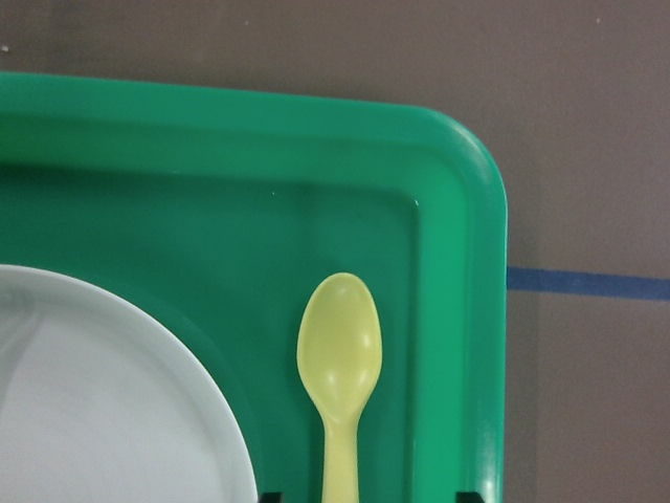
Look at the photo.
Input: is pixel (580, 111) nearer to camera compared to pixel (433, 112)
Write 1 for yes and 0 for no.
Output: 0
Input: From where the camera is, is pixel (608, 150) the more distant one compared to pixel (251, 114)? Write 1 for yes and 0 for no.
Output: 1
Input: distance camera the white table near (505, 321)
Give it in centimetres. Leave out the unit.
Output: White table not found
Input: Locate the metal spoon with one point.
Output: Not found
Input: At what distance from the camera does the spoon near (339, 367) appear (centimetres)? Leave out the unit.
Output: 18.2
